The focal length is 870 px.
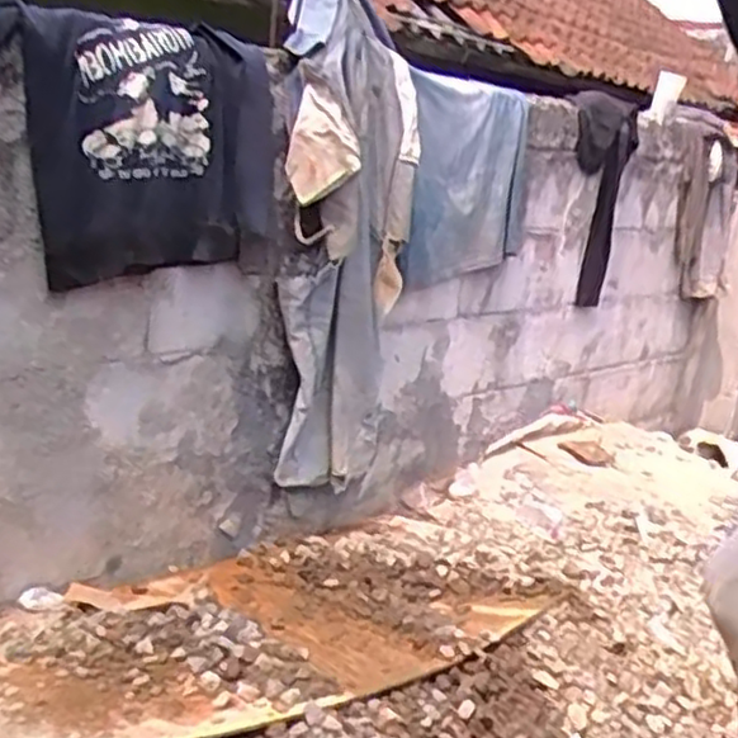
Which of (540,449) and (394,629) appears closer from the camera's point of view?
(394,629)

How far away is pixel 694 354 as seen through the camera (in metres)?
2.797

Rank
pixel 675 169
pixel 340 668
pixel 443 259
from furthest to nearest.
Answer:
pixel 675 169 > pixel 443 259 > pixel 340 668

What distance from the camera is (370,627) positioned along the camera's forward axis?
53.32 inches

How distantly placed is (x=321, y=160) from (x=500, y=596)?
0.788 meters

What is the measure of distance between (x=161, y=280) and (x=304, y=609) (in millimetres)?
587

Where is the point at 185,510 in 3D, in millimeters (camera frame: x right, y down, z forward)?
(-336, 259, 1582)

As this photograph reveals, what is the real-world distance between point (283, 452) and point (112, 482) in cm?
32.6

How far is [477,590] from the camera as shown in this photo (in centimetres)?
147.2

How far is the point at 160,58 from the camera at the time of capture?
4.232 feet

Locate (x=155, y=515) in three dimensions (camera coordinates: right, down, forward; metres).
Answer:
(-0.379, 0.260, 1.532)

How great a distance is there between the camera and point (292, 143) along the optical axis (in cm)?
145.7

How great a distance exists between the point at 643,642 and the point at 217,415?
834 millimetres

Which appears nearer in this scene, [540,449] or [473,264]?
[473,264]

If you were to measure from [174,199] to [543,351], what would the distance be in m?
1.156

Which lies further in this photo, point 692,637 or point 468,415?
point 468,415

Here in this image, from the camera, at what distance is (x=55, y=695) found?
1055 millimetres

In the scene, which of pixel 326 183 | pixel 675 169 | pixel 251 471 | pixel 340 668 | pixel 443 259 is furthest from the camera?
pixel 675 169

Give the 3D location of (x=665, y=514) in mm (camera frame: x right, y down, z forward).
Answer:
(651, 320, 1932)

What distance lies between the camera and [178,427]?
1.517 meters

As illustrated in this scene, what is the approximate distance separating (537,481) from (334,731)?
1.121 metres

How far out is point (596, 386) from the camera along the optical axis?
2.460 meters

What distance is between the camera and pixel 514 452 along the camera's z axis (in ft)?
7.200
